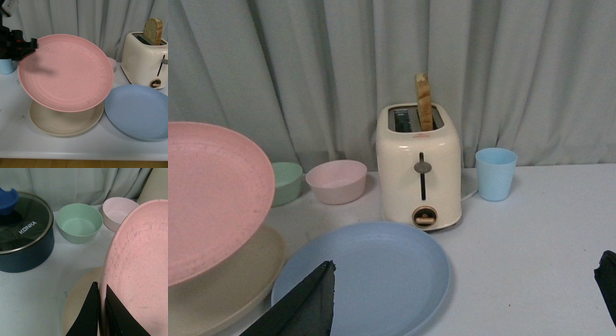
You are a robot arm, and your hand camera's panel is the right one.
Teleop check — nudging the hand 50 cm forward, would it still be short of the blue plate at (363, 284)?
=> No.
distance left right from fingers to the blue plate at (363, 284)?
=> 3.8 in left, approximately.
